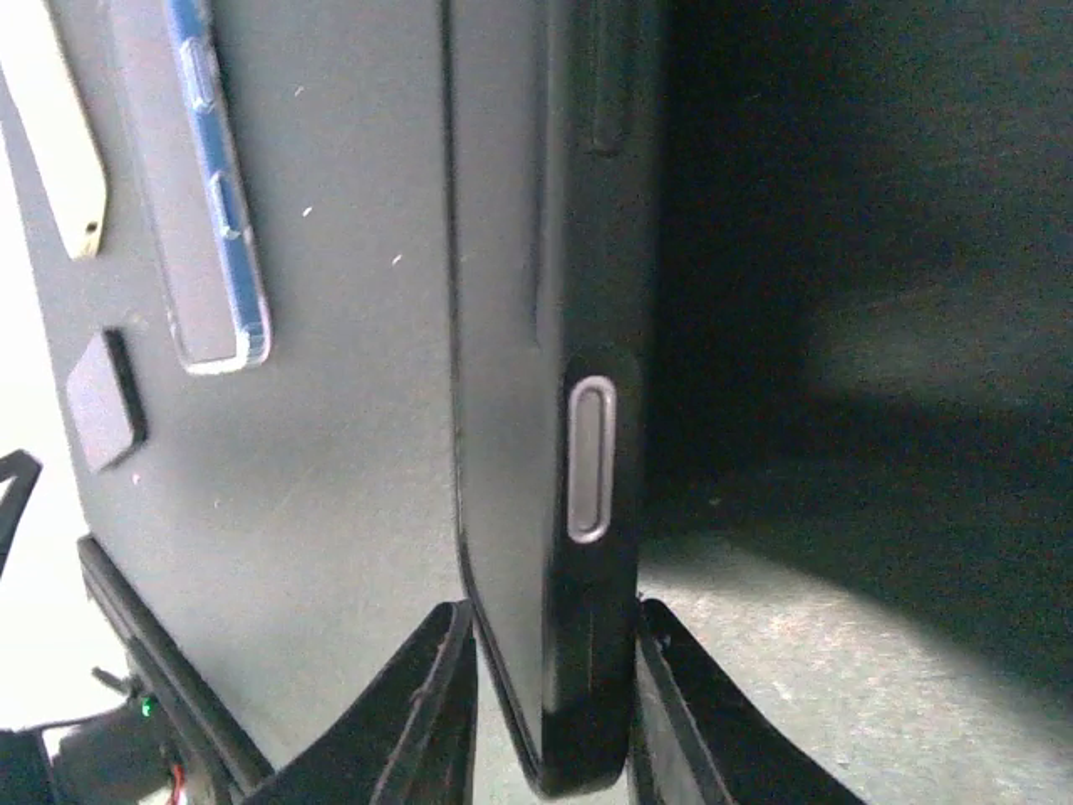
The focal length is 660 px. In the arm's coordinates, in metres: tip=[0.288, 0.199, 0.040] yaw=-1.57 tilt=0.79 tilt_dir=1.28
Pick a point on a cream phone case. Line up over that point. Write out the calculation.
Cream phone case: at (42, 88)
Going straight down, the gripper lands at: (673, 558)
Error right in the picture ≈ -0.398 m
Error up in the picture ≈ 0.138 m
Picture right, in the arm's axes = (cos(yaw), sin(yaw)) = (cos(-1.57), sin(-1.57)) = (0.001, -1.000)
Picture up, in the arm's axes = (-sin(yaw), cos(yaw)) = (1.000, 0.001)
Move = error right × picture right + error up × picture up = -0.398 × (0.001, -1.000) + 0.138 × (1.000, 0.001) = (0.138, 0.398) m
New position = tip + move = (0.288, 0.199) + (0.138, 0.398) = (0.426, 0.597) m
Length of the move = √(0.138² + 0.398²) = 0.421 m
Lined up already (within 0.02 m)? 0.421 ≥ 0.02, so no
